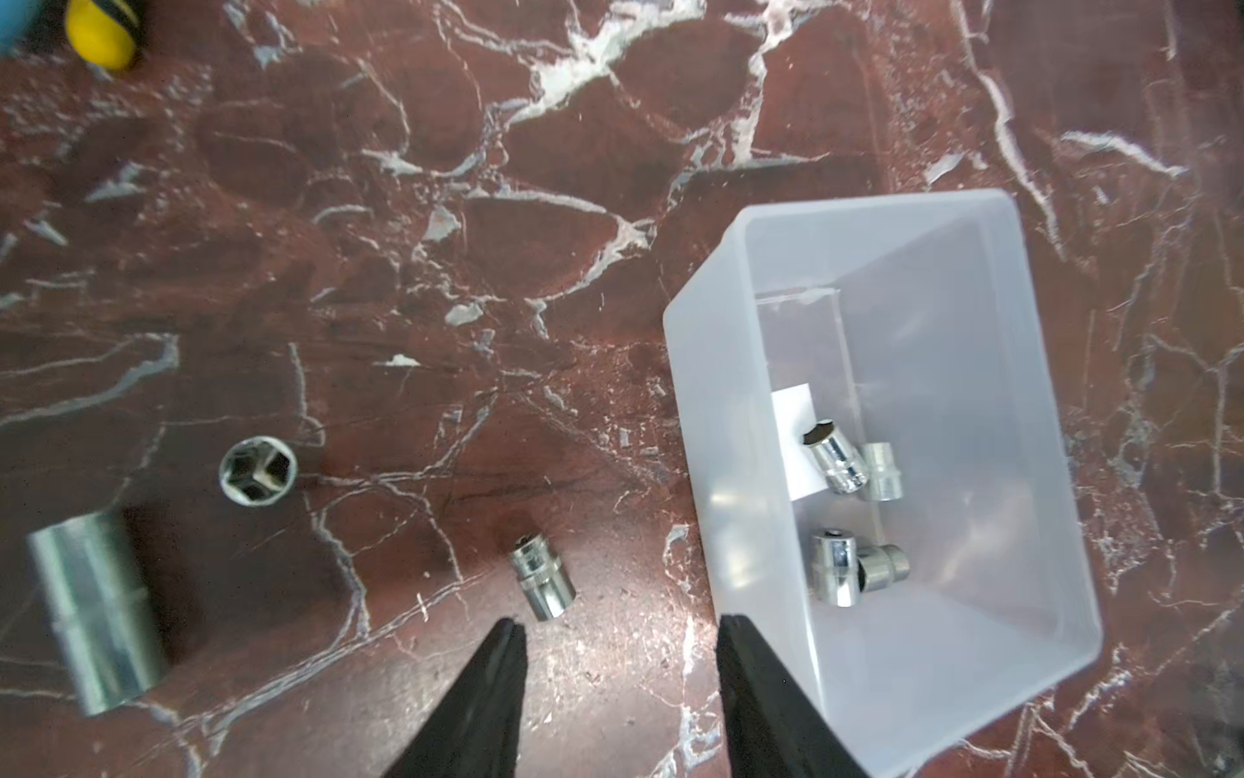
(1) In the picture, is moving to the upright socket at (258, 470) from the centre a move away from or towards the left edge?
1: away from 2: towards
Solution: 2
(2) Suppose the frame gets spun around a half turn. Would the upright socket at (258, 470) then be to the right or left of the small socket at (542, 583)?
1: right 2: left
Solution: 1
